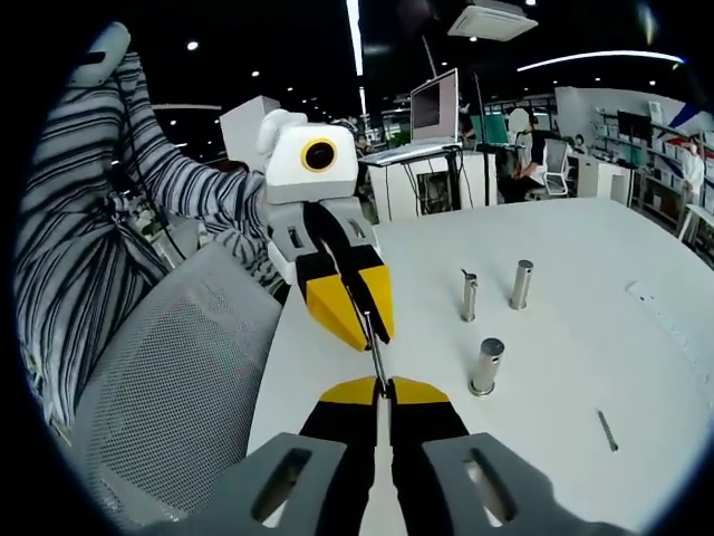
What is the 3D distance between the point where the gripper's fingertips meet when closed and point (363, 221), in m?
0.119

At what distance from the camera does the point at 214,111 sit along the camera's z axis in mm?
2983

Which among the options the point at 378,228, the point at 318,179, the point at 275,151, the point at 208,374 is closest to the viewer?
the point at 275,151

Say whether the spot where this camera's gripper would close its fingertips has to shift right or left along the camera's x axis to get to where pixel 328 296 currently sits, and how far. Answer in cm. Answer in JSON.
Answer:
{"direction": "left", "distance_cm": 2.7}

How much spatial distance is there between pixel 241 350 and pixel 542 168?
8.730 ft

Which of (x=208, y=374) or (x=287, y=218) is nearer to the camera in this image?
(x=287, y=218)

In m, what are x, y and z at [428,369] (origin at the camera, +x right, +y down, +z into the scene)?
(0.060, 0.098, 0.225)

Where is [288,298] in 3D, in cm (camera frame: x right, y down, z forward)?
(-14.0, 4.3, 38.4)

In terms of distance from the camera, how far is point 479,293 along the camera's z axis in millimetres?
307

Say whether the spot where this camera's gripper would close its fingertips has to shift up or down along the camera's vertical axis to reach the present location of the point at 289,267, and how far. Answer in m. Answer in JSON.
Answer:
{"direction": "up", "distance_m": 0.066}

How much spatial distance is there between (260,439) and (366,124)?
16.700 ft

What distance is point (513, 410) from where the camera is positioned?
0.159 meters

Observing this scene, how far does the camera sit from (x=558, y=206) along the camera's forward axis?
1.767ft

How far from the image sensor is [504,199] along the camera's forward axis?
6.916ft

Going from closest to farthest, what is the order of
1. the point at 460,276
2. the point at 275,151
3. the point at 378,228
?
the point at 275,151 < the point at 460,276 < the point at 378,228

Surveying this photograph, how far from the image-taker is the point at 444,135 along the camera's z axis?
1.957 feet

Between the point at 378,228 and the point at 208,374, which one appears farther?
the point at 378,228

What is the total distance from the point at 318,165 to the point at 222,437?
0.290 m

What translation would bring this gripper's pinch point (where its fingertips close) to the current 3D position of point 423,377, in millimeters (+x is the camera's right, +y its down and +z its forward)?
(49, 43, 92)

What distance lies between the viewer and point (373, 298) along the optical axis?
0.135m

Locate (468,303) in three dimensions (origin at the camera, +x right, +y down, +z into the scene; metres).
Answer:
(0.112, 0.034, 0.255)

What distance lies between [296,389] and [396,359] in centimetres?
11.6

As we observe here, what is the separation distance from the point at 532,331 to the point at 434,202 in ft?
8.789

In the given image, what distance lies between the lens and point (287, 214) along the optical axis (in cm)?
17.1

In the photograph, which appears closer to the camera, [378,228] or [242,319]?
[242,319]

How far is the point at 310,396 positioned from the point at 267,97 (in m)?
5.020

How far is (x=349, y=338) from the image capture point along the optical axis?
0.406 ft
